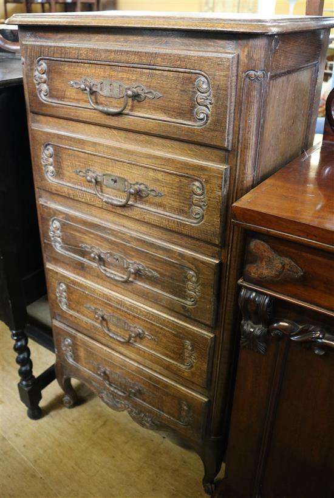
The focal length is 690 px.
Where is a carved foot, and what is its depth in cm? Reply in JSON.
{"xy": [68, 393], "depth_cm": 251.4}
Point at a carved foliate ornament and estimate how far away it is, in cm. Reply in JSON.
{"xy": [270, 264], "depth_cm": 153.5}
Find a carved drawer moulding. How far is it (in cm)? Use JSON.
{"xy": [199, 89], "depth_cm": 156.7}
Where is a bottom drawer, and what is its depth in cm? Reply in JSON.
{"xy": [129, 385], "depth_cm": 214.3}
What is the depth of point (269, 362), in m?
1.69
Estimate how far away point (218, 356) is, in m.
1.85
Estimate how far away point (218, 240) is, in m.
1.69
